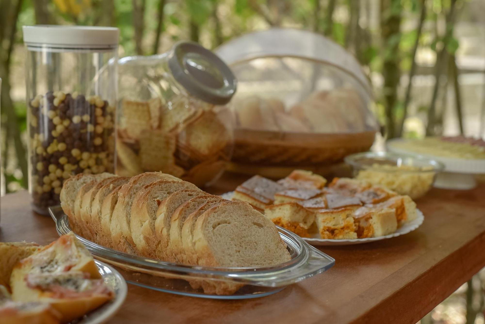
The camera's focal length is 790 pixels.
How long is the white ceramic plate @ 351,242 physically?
About 0.28 meters.
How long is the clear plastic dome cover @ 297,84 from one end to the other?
About 0.33 meters.
